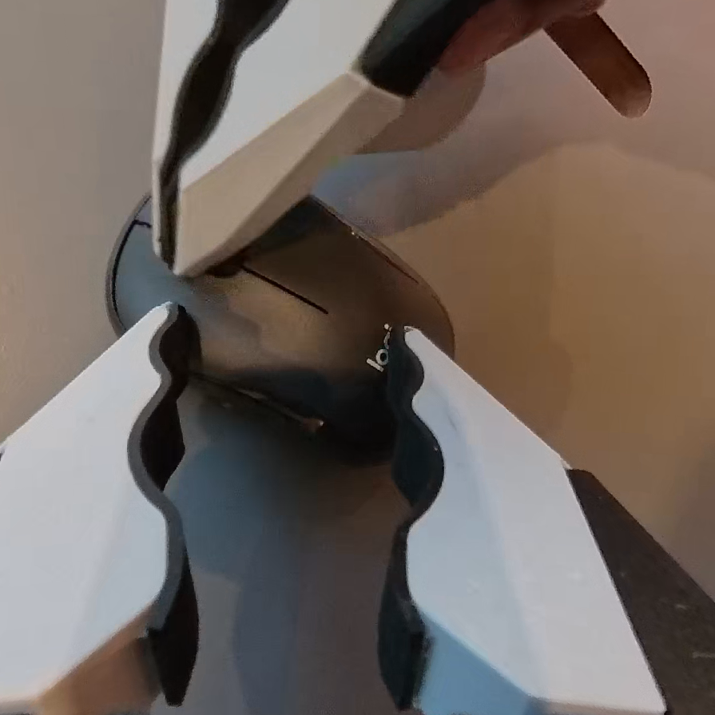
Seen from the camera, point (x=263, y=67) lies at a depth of 11.4 centimetres.
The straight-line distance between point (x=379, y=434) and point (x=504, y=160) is 11.0 centimetres.
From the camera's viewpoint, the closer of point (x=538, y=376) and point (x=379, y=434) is point (x=379, y=434).
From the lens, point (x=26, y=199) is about 15.8 centimetres away.
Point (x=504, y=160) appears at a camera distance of 22.1 centimetres.
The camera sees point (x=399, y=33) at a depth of 9.9 centimetres.
